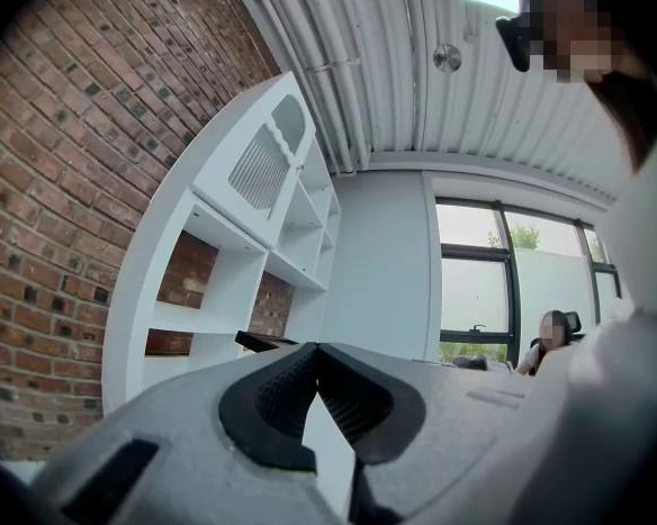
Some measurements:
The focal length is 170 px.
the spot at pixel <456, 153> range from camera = 1.475 m
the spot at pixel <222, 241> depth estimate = 0.459 m
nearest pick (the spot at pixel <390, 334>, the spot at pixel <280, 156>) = the spot at pixel <280, 156>
